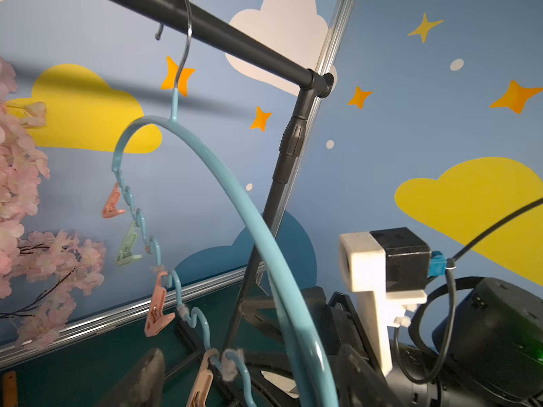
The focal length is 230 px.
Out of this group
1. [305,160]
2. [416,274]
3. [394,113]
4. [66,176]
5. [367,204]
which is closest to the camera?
[416,274]

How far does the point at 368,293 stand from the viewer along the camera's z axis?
0.16m

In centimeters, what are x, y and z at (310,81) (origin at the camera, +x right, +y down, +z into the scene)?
(4.8, -14.6, 31.3)

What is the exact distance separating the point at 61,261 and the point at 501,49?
89.3 centimetres

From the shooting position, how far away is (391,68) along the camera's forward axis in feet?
2.04

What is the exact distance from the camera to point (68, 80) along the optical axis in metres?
0.34

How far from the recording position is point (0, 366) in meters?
0.40

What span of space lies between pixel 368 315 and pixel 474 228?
1.706ft

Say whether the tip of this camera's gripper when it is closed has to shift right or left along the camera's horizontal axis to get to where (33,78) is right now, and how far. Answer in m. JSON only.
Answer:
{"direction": "left", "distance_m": 0.336}

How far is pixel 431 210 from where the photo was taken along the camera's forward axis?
58.5 centimetres

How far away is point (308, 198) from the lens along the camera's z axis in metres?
0.82

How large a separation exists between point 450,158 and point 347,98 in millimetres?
299

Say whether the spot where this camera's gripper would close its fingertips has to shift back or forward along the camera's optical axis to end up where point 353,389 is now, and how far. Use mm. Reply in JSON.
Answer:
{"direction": "back", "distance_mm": 22}

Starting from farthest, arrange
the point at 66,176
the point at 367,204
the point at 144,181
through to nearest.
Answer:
the point at 367,204, the point at 144,181, the point at 66,176

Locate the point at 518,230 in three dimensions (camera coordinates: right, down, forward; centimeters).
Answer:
(47.9, 5.0, 49.2)

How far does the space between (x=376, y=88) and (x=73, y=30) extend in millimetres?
648

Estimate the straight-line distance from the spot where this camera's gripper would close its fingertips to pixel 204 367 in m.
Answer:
0.03

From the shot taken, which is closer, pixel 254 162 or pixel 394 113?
pixel 394 113

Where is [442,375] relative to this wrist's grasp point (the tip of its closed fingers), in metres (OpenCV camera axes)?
(0.136, 0.063, 0.084)

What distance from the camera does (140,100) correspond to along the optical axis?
16.72 inches

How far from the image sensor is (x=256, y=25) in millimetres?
533

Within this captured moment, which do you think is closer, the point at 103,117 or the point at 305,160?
the point at 103,117

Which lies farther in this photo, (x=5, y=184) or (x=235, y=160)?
(x=235, y=160)

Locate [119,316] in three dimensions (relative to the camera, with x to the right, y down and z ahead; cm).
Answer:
(-42.0, 29.2, 57.2)

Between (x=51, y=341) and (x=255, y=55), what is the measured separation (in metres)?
0.54

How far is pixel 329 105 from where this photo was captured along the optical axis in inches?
29.07

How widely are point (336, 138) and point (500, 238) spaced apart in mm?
429
